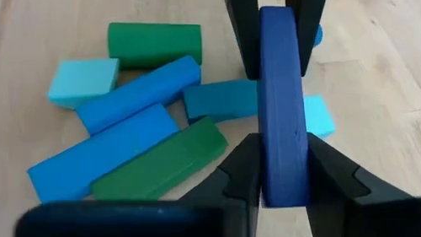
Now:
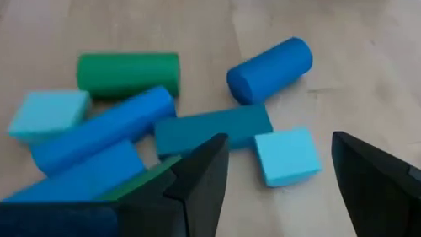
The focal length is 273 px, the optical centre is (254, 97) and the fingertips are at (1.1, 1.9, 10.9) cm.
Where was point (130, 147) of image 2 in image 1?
[164, 111]
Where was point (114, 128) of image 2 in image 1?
[148, 94]
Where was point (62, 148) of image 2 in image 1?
[104, 110]
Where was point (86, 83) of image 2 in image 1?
[116, 50]
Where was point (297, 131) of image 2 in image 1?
[314, 98]
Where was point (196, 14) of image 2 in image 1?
out of view
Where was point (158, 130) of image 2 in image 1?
[187, 96]
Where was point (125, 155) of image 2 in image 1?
[160, 118]
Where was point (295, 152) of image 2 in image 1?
[314, 115]
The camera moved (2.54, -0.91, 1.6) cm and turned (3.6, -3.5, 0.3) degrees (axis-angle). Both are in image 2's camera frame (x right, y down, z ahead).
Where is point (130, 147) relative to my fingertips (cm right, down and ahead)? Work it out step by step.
Match in image 1: (164, 111)
Lens distortion: small
With the camera's turn undone = (164, 111) rotated by (-3.6, 3.5, -0.3) degrees = (182, 128)
Parallax in x = 182 - 130 = 52 px
Pixels from centre = 182 - 254 = -72 px
Depth = (focal length * move right - pixels from centre * move ahead) / parallax = (273 * 2.54 - (-72) * 1.6) / 52 = (693.42 - (-115.2)) / 52 = 808.62 / 52 = 15.6 cm
Right of the camera = (x - centre x) * depth / focal length = (130 - 254) * 15.6 / 273 = -7.1 cm
Down from the camera = (y - centre y) * depth / focal length = (147 - 97) * 15.6 / 273 = 2.9 cm
From the fingertips = (right, down, depth) - fingertips = (-7.1, 2.9, 15.6) - (1.1, 1.9, 10.9) = (-8.2, 1.0, 4.7) cm
Would closing now pinch that exact spot? no
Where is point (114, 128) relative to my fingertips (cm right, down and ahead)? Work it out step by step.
Match in image 1: (148, 94)
Lens distortion: small
With the camera's turn undone = (148, 94) rotated by (-3.6, 3.5, -0.3) degrees = (167, 112)
Parallax in x = 167 - 114 = 53 px
Pixels from centre = 167 - 254 = -87 px
Depth = (focal length * move right - pixels from centre * move ahead) / parallax = (273 * 2.54 - (-87) * 1.6) / 53 = (693.42 - (-139.2)) / 53 = 832.62 / 53 = 15.7 cm
Right of the camera = (x - centre x) * depth / focal length = (114 - 254) * 15.7 / 273 = -8.1 cm
Down from the camera = (y - centre y) * depth / focal length = (128 - 97) * 15.7 / 273 = 1.8 cm
From the fingertips = (right, down, depth) - fingertips = (-8.1, 1.8, 15.7) - (1.1, 1.9, 10.9) = (-9.2, -0.1, 4.8) cm
Would closing now pinch that exact spot? no
